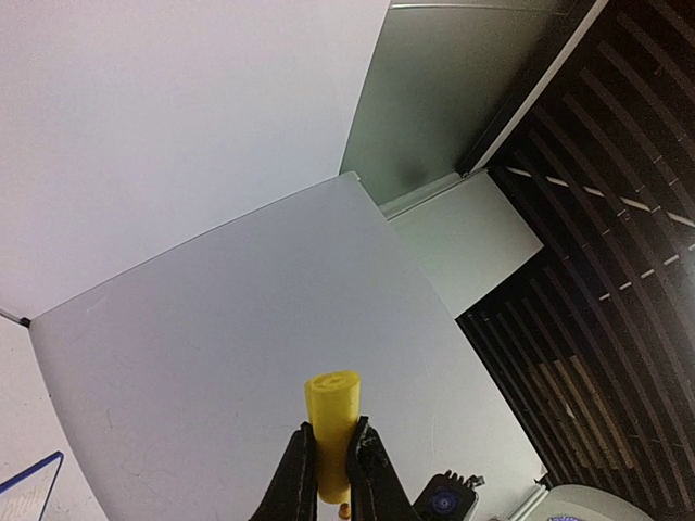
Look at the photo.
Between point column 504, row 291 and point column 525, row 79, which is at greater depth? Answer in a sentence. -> Given point column 504, row 291 and point column 525, row 79, the farther one from the lens is point column 504, row 291.
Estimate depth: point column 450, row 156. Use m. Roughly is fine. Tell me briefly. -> Point column 450, row 156 sits 1.6m from the camera.
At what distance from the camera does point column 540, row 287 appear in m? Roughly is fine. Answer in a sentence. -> Point column 540, row 287 has a depth from the camera of 1.9m.
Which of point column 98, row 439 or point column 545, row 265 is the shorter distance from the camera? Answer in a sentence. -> Of point column 98, row 439 and point column 545, row 265, the lower depth value goes to point column 98, row 439.
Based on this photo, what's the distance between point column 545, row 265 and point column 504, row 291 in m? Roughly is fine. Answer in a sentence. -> The estimated distance from point column 504, row 291 to point column 545, row 265 is 0.4m.
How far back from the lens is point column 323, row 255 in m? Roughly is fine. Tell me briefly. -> From the lens, point column 323, row 255 is about 0.9m away.
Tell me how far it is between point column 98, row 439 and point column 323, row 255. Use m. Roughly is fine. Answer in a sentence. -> The segment joining point column 98, row 439 and point column 323, row 255 has a length of 0.7m.
